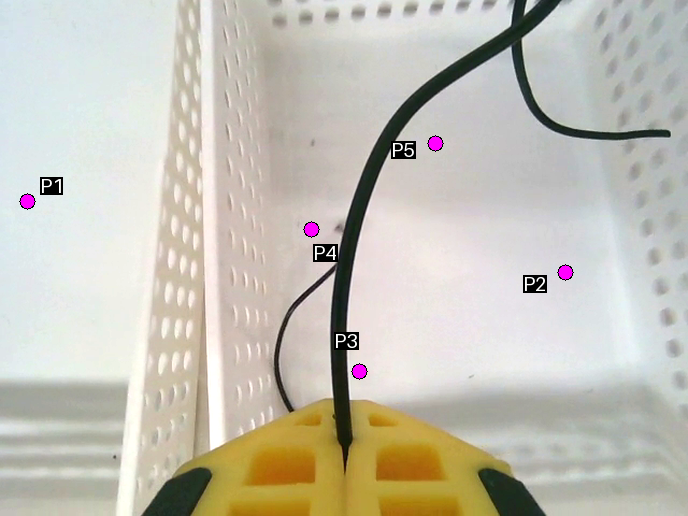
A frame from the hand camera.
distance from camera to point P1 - 23.8 cm.
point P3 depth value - 21.9 cm.
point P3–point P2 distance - 12.3 cm.
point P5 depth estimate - 23.9 cm.
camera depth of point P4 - 23.2 cm.
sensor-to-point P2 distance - 22.6 cm.
